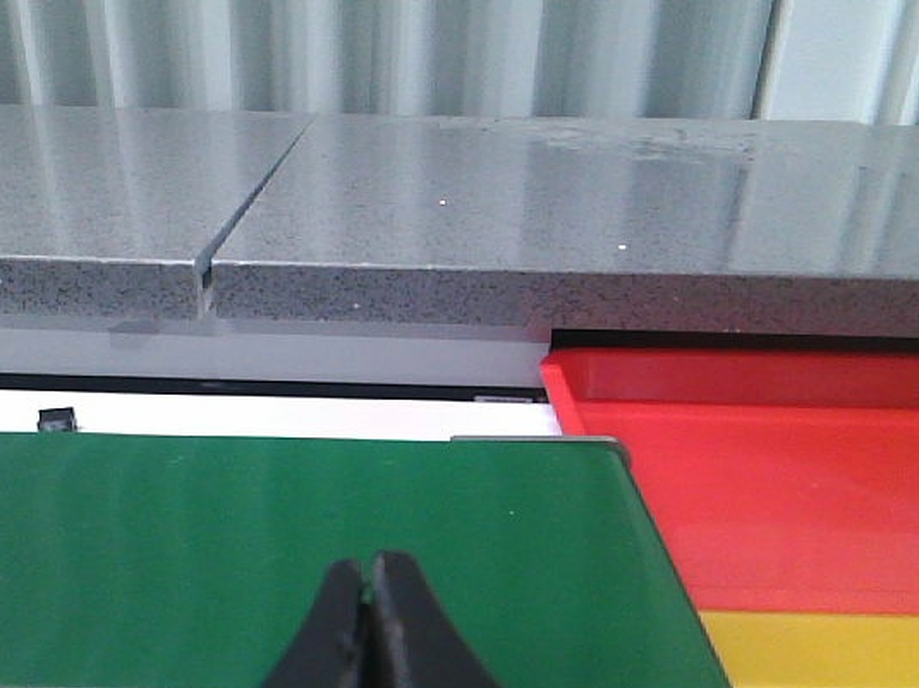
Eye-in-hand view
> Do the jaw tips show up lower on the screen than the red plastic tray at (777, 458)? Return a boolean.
True.
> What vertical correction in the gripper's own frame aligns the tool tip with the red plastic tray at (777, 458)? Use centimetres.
Move the gripper 14.0 centimetres down.
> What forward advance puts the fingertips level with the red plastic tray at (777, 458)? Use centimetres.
35.5 centimetres from the fingertips.
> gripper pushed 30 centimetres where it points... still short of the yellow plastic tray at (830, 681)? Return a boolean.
False
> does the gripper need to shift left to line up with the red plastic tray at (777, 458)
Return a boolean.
False
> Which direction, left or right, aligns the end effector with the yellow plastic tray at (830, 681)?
Confirmed: right.
